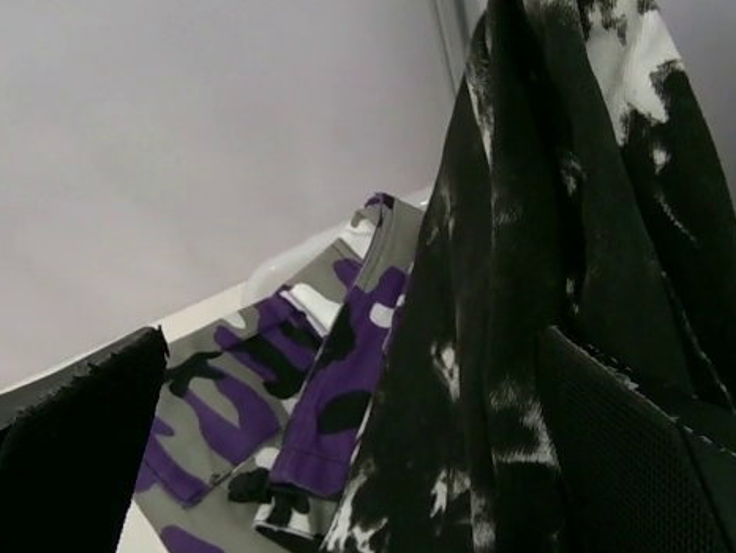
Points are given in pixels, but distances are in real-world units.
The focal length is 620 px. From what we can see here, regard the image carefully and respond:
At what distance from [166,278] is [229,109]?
7.57 inches

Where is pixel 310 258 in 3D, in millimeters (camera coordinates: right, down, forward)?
(-45, -14, 484)

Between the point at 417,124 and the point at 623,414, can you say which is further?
the point at 417,124

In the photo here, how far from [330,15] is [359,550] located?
0.384m

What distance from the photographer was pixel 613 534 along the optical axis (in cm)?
10.9

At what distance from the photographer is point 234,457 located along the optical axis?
34.3 cm

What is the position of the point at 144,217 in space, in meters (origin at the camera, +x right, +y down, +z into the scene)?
(-0.200, -0.053, 0.549)

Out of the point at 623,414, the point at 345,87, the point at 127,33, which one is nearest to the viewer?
the point at 623,414

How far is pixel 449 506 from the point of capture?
0.774 ft

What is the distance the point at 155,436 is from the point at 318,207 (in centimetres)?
29.9

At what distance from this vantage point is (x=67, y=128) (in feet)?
1.559

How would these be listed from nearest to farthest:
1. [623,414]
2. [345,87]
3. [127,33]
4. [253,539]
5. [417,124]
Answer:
1. [623,414]
2. [253,539]
3. [127,33]
4. [345,87]
5. [417,124]

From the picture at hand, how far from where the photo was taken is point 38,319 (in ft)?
1.954

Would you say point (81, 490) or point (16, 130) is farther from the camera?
point (16, 130)

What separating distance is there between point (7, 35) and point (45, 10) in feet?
0.108

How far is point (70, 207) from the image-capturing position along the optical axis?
52.3cm

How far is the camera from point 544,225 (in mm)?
140

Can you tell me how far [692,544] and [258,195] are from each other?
51.6cm

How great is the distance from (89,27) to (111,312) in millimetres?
286

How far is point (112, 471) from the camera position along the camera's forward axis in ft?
0.392

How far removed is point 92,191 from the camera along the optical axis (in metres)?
0.518

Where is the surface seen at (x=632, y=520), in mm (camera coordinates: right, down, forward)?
(43, 40, 102)

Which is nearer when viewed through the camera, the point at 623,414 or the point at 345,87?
the point at 623,414
